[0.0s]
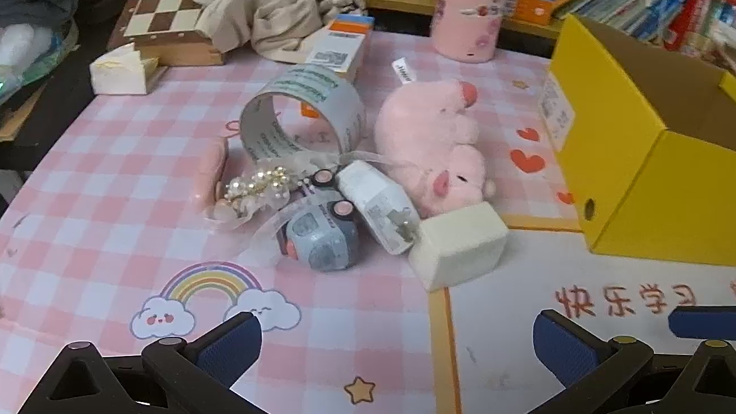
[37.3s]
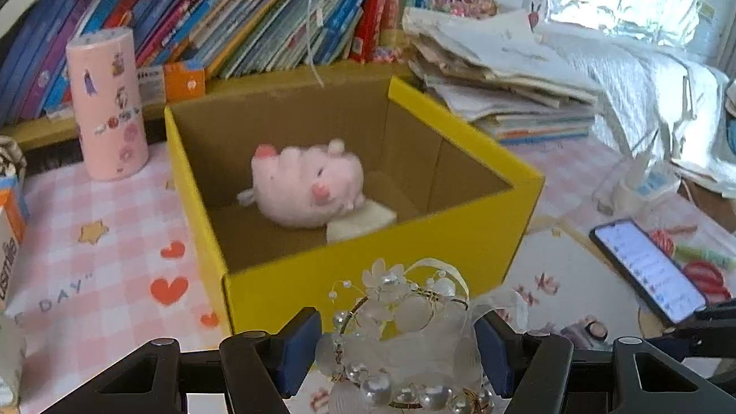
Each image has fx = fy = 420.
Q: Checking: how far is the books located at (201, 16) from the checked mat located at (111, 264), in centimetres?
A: ~37.9 centimetres.
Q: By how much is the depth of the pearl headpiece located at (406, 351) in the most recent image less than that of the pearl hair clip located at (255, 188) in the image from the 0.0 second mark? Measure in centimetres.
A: 11.5 centimetres.
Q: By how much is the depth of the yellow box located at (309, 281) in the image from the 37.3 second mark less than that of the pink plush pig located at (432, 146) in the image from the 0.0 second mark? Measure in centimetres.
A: 5.5 centimetres.
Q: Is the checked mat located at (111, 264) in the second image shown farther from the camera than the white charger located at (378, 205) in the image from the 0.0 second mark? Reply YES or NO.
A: YES.
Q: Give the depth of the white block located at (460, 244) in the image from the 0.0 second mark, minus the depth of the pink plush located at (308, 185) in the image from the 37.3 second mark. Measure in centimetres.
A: -9.8 centimetres.
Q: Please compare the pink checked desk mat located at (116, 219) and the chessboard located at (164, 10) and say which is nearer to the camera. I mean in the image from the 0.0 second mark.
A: The pink checked desk mat.
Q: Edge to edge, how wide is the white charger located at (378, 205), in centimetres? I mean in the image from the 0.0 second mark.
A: ~2.9 centimetres.
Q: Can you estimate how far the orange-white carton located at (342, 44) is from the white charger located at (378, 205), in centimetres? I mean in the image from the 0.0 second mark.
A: ~21.7 centimetres.
